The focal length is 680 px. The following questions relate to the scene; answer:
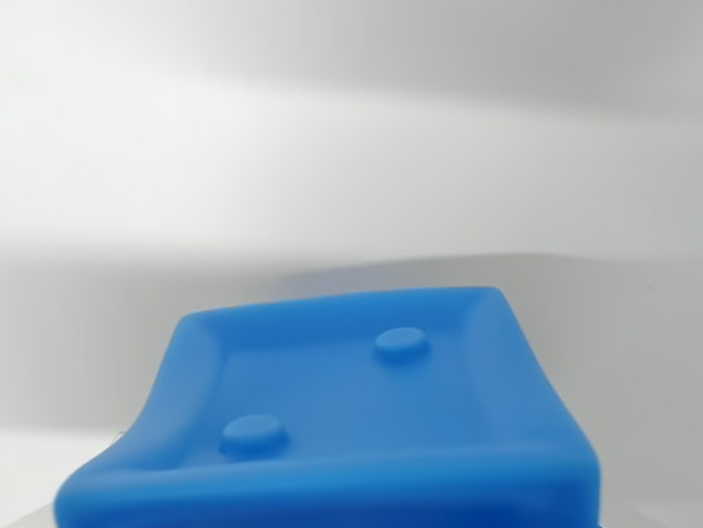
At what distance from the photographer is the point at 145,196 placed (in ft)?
0.415

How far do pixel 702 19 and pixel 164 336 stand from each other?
4.43 inches

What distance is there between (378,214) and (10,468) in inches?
3.67

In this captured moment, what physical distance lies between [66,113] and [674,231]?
0.368 ft

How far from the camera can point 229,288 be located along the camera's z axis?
13.1 centimetres

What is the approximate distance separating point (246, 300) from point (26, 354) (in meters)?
0.045

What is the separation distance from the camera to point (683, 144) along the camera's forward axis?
12.2 centimetres

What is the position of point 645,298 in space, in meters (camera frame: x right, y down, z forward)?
(0.056, 0.007, 0.130)

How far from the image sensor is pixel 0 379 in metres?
0.137

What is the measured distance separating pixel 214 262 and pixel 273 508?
65mm

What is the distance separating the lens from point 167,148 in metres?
0.124

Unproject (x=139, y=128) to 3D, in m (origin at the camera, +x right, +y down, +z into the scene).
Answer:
(-0.038, -0.024, 0.123)

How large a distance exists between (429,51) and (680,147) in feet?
0.158

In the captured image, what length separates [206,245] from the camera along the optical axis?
0.129m

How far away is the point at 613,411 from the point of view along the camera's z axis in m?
0.137

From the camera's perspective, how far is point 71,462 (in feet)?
0.466

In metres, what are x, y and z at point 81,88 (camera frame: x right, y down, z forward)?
(-0.047, -0.031, 0.121)

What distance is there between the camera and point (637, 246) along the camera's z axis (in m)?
0.127
